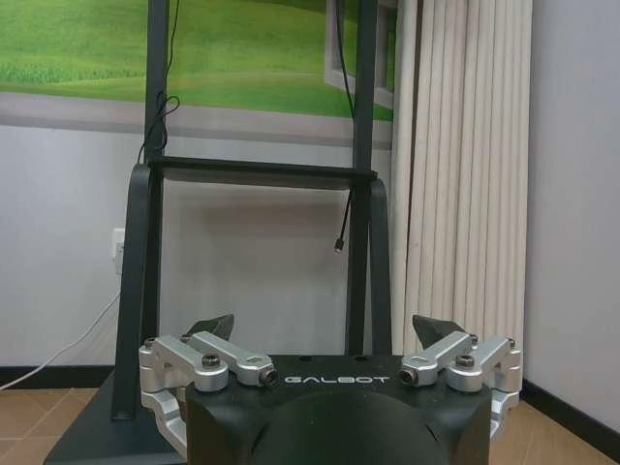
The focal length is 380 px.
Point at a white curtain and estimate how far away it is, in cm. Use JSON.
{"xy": [465, 174], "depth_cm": 100.7}
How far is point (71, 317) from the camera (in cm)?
102.6
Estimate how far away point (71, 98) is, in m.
0.999
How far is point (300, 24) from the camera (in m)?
1.075
